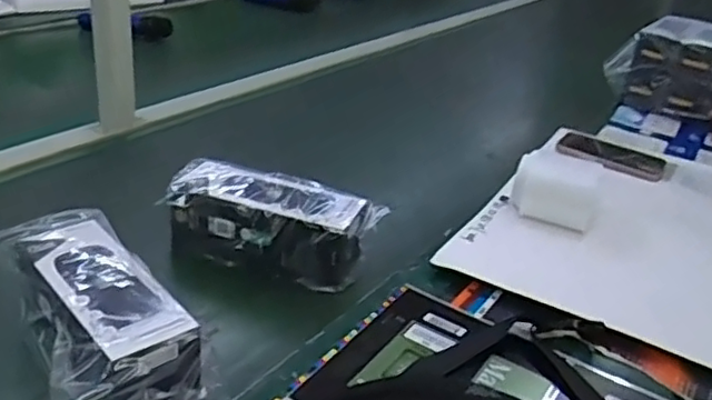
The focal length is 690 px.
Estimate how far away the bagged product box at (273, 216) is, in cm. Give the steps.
Endpoints: (158, 200), (361, 257)
Actual span ≈ 22.7 cm
Span in pixels = √((361 − 158)² + (257 − 200)²) = 211 px
Distance = focal length × actual span ÷ span in pixels = 690 × 22.7 ÷ 211 = 74.2 cm
